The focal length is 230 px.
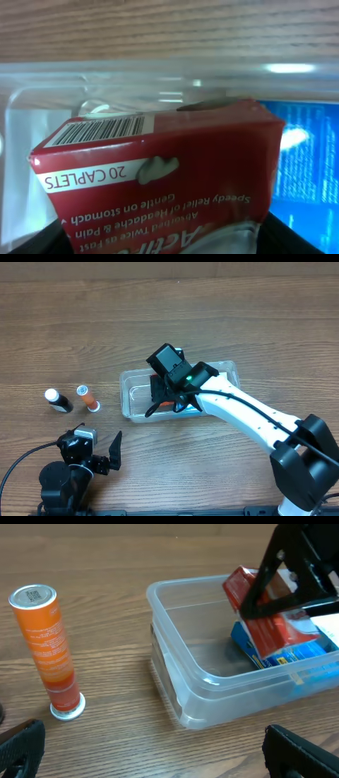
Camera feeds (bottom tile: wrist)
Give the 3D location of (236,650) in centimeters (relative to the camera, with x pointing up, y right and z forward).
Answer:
(0.0, 9.1, 32.4)

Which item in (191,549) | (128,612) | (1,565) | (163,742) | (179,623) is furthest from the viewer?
(191,549)

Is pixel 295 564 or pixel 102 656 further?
pixel 102 656

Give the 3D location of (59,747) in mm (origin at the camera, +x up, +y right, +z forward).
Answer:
(-89, -101, 203)

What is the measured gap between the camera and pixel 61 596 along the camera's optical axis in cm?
35.5

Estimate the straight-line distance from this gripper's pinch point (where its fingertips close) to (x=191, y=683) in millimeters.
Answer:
87

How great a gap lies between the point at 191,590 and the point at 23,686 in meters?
0.211

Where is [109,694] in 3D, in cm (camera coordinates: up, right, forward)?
(-4.8, -6.6, 24.9)

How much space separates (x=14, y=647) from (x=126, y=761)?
199 mm

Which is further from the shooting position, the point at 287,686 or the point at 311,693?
the point at 311,693

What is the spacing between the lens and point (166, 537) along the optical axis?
1.878 ft

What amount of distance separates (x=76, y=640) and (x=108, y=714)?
0.119m

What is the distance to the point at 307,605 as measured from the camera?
16.7cm

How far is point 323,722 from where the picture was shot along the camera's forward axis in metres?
0.267

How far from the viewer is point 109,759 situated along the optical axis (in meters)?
0.204

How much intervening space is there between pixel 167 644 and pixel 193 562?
0.350 meters

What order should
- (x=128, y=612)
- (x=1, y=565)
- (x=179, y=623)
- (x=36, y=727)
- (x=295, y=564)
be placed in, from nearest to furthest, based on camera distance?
(x=36, y=727), (x=295, y=564), (x=179, y=623), (x=128, y=612), (x=1, y=565)

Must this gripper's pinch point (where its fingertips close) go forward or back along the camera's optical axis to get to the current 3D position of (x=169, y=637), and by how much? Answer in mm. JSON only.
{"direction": "forward", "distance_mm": 94}

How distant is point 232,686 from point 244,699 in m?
0.052

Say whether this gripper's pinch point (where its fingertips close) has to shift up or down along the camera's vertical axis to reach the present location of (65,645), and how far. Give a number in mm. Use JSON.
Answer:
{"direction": "up", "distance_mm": 38}

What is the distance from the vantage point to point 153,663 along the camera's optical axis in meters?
0.288

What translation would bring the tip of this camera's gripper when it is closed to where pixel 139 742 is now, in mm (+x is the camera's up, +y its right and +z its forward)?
(-55, -22, 123)

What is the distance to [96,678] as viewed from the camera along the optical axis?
10.26 inches

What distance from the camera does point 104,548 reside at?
19.31 inches

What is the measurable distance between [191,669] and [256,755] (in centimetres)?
12.6

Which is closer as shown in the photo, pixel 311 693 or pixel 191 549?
pixel 311 693

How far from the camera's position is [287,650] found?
28.1 centimetres
